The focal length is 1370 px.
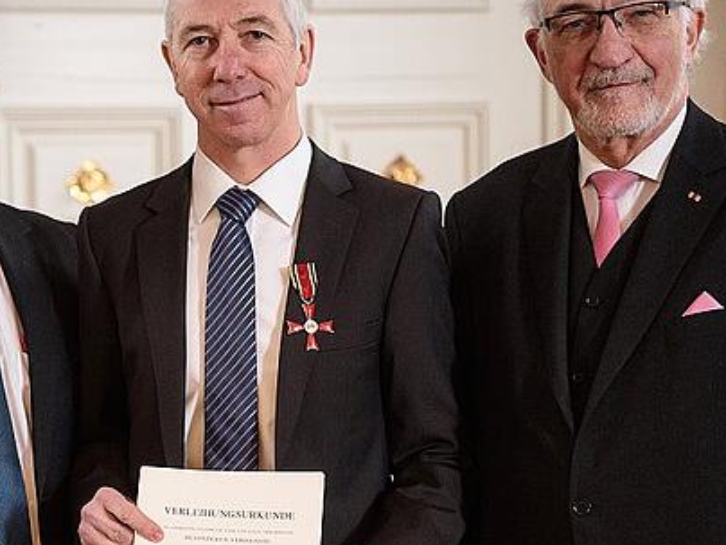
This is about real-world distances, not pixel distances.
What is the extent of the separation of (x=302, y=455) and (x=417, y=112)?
2.16 m

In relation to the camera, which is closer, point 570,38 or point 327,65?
point 570,38

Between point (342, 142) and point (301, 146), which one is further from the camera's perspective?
point (342, 142)

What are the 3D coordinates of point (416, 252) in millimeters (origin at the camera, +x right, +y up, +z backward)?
(72, 27, -1890)

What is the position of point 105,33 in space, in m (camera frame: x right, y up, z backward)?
(-0.68, 0.63, -3.58)

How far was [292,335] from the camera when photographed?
181 centimetres

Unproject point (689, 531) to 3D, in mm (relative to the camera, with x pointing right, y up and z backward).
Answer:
(423, -338, -1821)

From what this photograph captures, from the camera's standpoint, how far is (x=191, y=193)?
1.93 metres

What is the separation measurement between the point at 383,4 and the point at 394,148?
39cm

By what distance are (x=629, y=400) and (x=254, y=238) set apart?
21.4 inches

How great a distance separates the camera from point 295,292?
6.02 feet

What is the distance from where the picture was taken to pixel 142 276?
1.89m

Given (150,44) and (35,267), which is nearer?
(35,267)

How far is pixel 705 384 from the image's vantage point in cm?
182

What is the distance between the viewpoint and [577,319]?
190cm

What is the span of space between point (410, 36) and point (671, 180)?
199 centimetres

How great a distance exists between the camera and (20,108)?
140 inches

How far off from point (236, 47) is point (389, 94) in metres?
2.02

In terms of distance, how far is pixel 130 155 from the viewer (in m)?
3.63

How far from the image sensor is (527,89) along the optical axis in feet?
12.8

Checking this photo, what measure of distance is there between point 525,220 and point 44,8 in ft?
6.48
